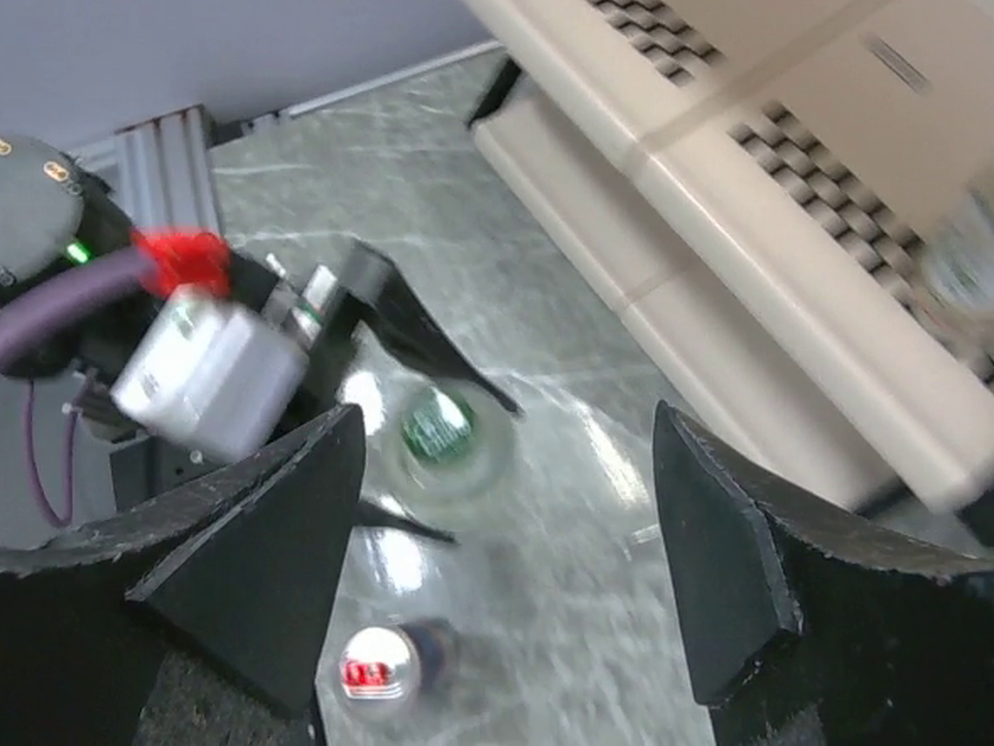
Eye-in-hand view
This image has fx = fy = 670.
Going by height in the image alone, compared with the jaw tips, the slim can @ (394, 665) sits lower.
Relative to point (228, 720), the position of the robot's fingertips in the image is higher.
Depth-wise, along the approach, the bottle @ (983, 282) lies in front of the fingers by 11 centimeters.
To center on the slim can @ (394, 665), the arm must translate left.
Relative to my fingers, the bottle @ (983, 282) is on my right.
